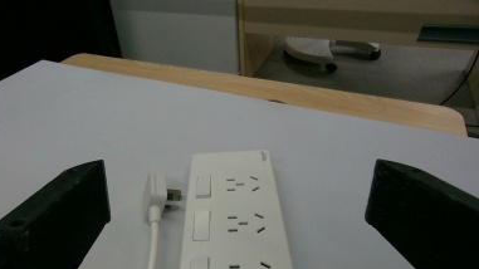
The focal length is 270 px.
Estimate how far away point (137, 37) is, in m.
1.701
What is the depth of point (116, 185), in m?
0.314
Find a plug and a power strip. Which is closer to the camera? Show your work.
Plug: at (157, 194), depth ≈ 25.5 cm
Power strip: at (235, 255), depth ≈ 21.2 cm
Depths: 21.2 < 25.5
Answer: power strip
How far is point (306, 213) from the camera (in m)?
0.263
